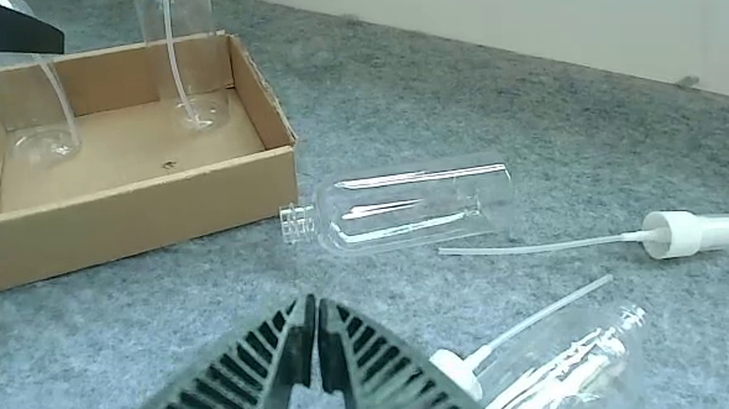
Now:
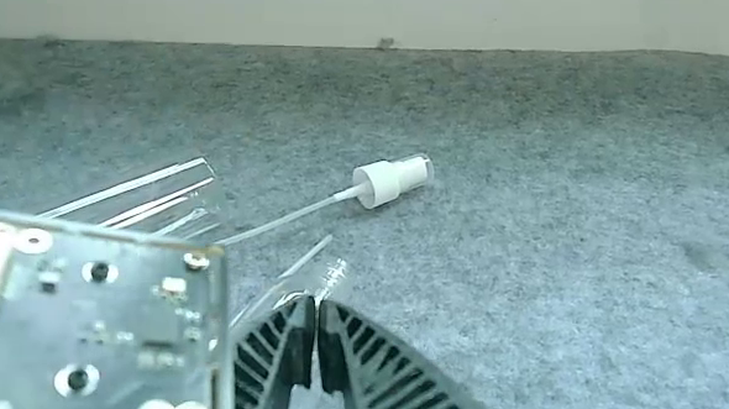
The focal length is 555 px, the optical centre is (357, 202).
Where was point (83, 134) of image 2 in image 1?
[372, 112]
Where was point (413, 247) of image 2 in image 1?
[704, 315]
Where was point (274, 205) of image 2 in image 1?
[549, 226]
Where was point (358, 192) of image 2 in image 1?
[649, 237]
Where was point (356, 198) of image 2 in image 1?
[641, 243]
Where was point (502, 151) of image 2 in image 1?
out of view
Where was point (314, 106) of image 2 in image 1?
[600, 133]
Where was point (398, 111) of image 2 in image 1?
[696, 159]
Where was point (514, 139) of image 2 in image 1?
out of view
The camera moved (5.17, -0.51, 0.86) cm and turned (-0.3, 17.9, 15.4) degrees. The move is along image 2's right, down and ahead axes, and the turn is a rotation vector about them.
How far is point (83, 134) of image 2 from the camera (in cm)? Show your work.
Match in image 1: (372, 112)
Lens distortion: small
With the camera's turn undone = (372, 112) rotated by (0.3, -17.9, -15.4) degrees = (169, 128)
Disparity in x = 169 - 83 = 86 px
Pixels from centre = 169 - 357 = -188 px
Depth = (focal length * move right - pixels from centre * move ahead) / disparity = (555 * 5.17 - (-188) * 0.86) / 86 = (2869.35 - (-161.68)) / 86 = 3031.03 / 86 = 35.2 cm
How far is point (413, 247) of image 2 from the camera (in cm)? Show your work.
Match in image 1: (704, 315)
Lens distortion: small
With the camera's turn undone = (704, 315) rotated by (0.3, -17.9, -15.4) degrees = (512, 235)
Disparity in x = 512 - 413 = 99 px
Pixels from centre = 512 - 357 = 155 px
Depth = (focal length * move right - pixels from centre * move ahead) / disparity = (555 * 5.17 - 155 * 0.86) / 99 = (2869.35 - 133.3) / 99 = 2736.05 / 99 = 27.6 cm
